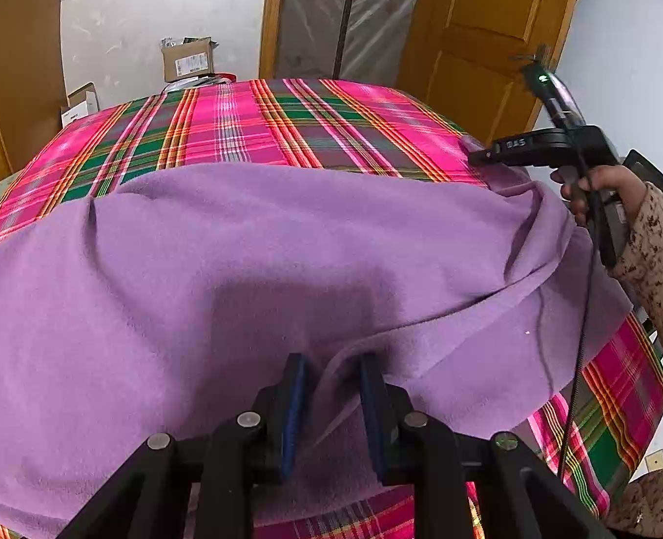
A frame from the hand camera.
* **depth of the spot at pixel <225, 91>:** 45 centimeters
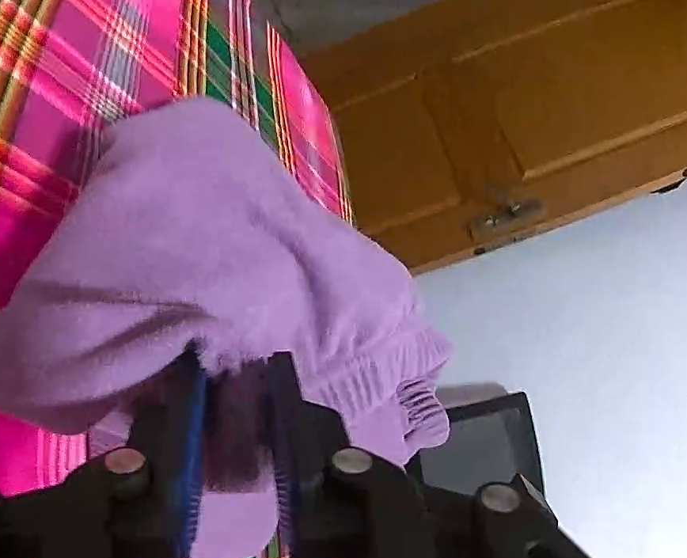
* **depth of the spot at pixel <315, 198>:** 48 centimeters
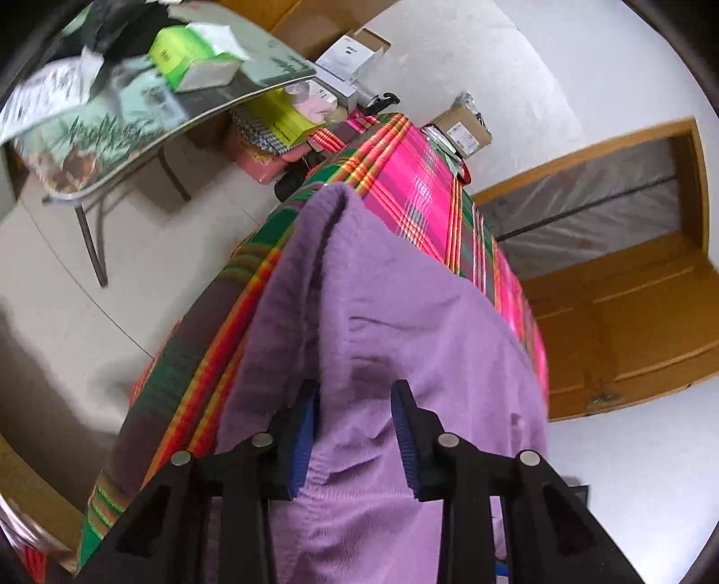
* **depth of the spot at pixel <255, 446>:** 7 centimeters
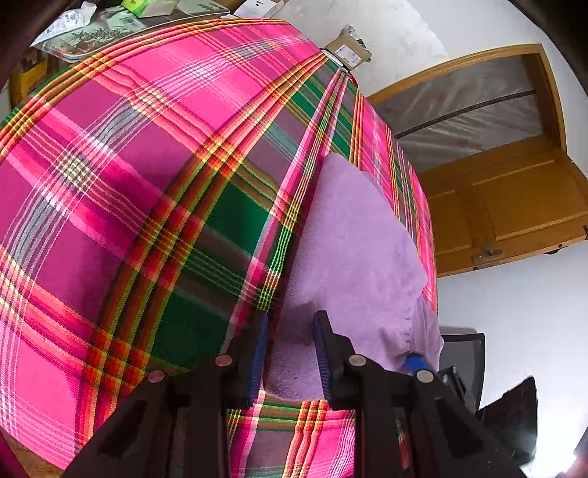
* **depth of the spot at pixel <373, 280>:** 19 centimeters
